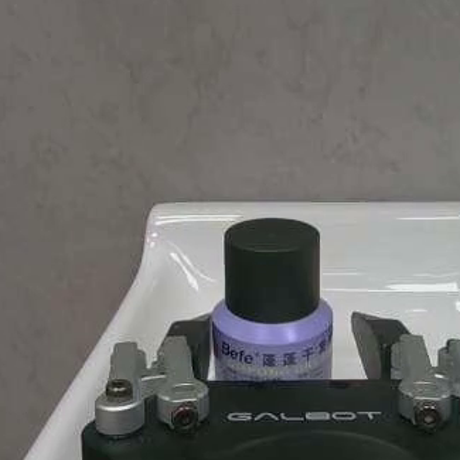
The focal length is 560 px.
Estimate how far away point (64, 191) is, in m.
0.40
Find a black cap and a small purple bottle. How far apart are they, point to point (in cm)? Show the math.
Black cap: at (272, 254), depth ≈ 18.2 cm
Small purple bottle: at (272, 323), depth ≈ 18.7 cm
Gap in the image plane ≈ 2.4 cm
Depth gap = 18.7 - 18.2 = 0.5 cm
Distance = sqrt(gap in the image plane^2 + depth gap^2) = sqrt(2.4^2 + 0.5^2) = 2.5 cm
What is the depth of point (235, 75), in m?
0.37
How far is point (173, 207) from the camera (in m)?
0.39
